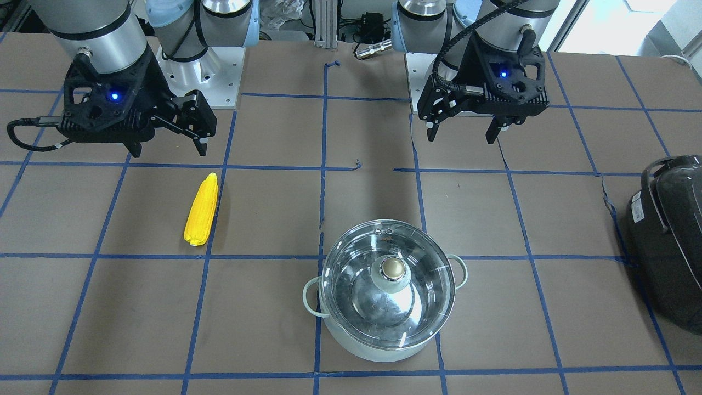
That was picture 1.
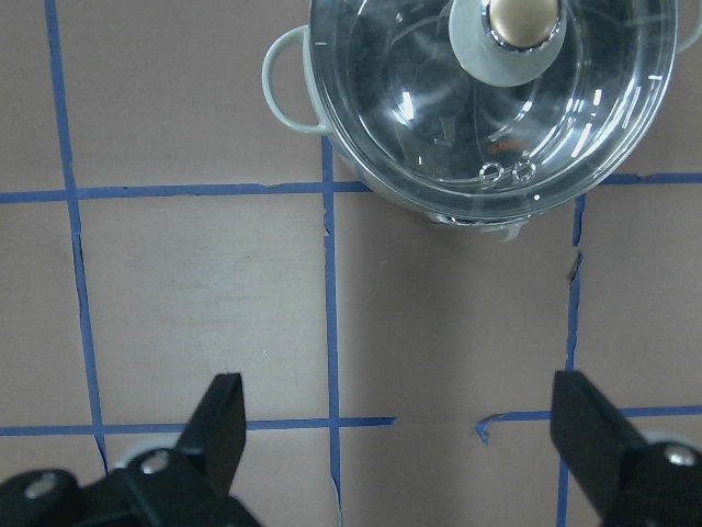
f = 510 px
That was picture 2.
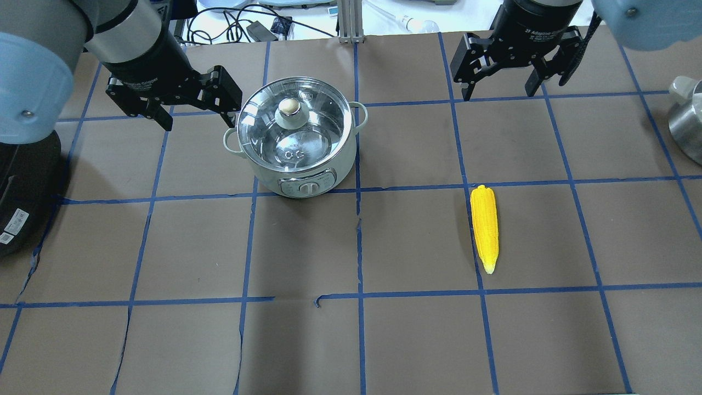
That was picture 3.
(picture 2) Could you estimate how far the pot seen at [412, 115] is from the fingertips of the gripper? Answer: About 29.9 centimeters
